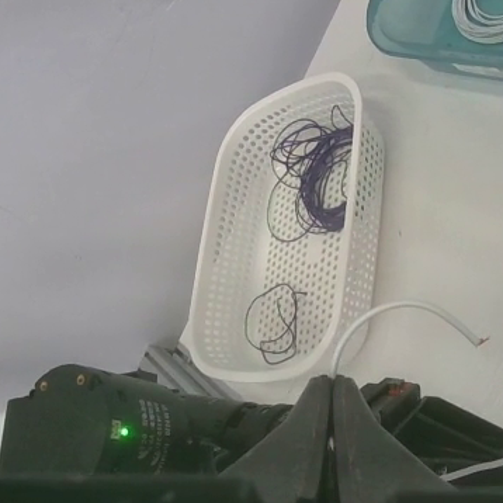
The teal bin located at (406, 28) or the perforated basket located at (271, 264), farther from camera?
perforated basket

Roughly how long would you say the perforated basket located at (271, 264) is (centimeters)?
35.3

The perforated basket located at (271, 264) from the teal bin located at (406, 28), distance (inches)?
12.8

